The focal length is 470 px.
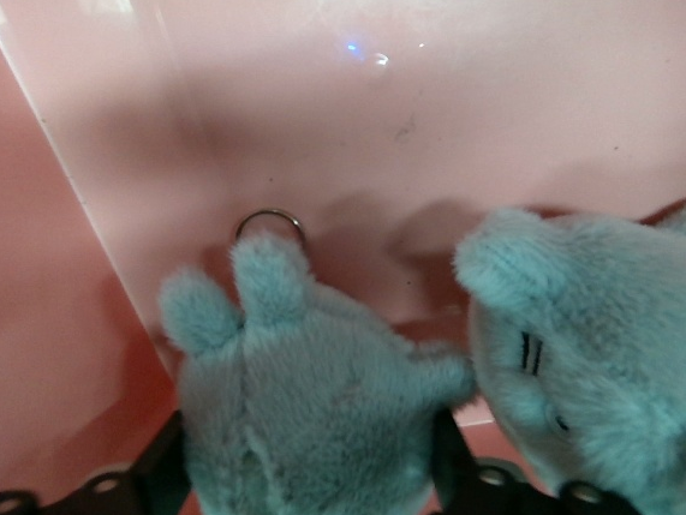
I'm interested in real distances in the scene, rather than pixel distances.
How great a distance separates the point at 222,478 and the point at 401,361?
5.7 cm

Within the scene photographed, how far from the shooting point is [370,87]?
0.139 metres

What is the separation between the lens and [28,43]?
137 millimetres

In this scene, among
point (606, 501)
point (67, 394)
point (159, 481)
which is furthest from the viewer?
point (67, 394)

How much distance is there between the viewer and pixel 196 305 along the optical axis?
12.9 centimetres

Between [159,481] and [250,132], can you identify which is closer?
[159,481]

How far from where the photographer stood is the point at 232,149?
0.149m

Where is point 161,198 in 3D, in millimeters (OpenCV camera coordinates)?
(-62, -20, 158)

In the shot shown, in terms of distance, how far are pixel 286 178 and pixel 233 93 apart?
3.1 centimetres

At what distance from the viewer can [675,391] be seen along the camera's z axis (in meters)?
0.092

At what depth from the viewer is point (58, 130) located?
0.149m

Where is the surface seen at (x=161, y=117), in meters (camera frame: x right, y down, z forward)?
(-0.057, -0.044, 0.145)

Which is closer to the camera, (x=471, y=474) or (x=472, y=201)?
(x=471, y=474)

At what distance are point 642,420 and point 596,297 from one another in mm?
28

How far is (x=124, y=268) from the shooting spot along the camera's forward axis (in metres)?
0.172

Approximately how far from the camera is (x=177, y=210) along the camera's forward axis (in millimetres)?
160

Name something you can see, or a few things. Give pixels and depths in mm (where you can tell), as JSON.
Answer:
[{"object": "grey plush toy", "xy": [306, 396], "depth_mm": 121}, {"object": "small metal ring", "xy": [268, 219]}]

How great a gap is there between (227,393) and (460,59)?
114 mm
